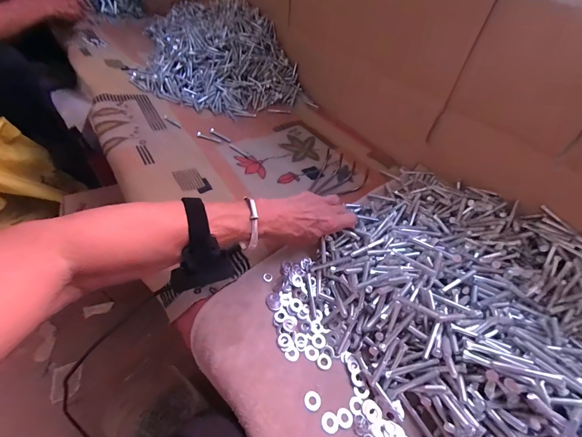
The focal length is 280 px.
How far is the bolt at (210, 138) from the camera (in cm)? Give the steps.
Opposite edges: (196, 133), (221, 143)
Physical size ≈ 5.7 cm
Apparent size = √((221 − 196)² + (143 − 133)²) = 27 px
Depth = focal length × physical size / apparent size = 280 × 5.7 / 27 = 59.1 cm
